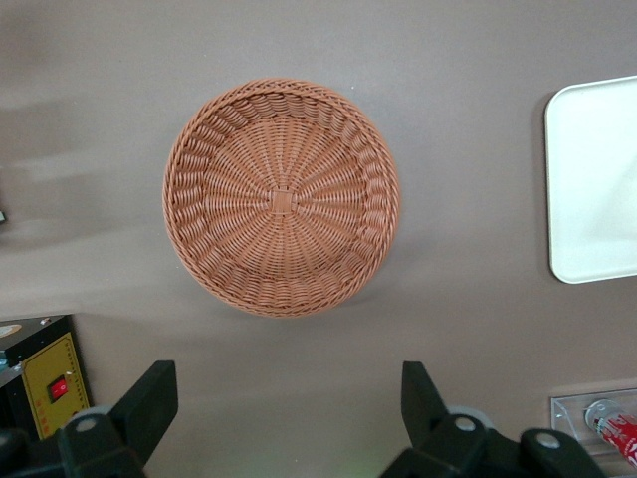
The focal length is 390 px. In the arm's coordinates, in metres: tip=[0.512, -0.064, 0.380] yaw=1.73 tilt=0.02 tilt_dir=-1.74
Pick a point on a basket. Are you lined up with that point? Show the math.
Basket: pixel (281, 199)
Where the gripper would land: (316, 240)
Error right in the picture ≈ -0.046 m
Error up in the picture ≈ 0.055 m
Picture right, in the arm's axes = (cos(yaw), sin(yaw)) = (cos(1.73), sin(1.73)) = (-0.159, 0.987)
Picture up, in the arm's axes = (-sin(yaw), cos(yaw)) = (-0.987, -0.159)
Move = error right * picture right + error up * picture up = -0.046 * (-0.159, 0.987) + 0.055 * (-0.987, -0.159) = (-0.047, -0.054) m
New position = tip + move = (0.512, -0.064) + (-0.047, -0.054) = (0.465, -0.118) m
Distance to move = sqrt((-0.047)^2 + (-0.054)^2) = 0.072 m
Lined up (within 0.02 m)? 0.072 >= 0.02, so no
